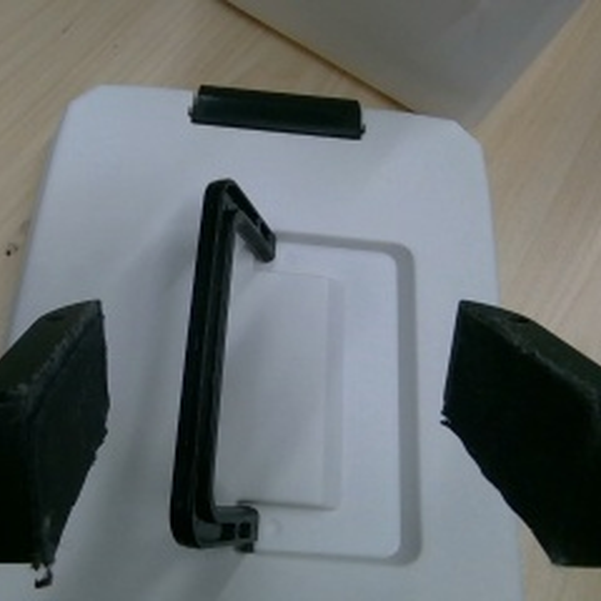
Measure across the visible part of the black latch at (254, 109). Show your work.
Real span ≈ 6.8 cm
Edges: (195, 104), (362, 120)
Apparent span = √((362 - 195)² + (120 - 104)²) = 168 px
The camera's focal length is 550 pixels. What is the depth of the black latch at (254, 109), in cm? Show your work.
Distance from the camera = focal length × real span / apparent span = 550 × 6.8 / 168 = 22.3 cm
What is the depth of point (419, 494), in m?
0.178
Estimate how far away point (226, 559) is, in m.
0.167
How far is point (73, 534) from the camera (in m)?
0.168
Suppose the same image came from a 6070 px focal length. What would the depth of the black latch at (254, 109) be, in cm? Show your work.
Distance from the camera = focal length × real span / apparent span = 6070 × 6.8 / 168 = 245.7 cm
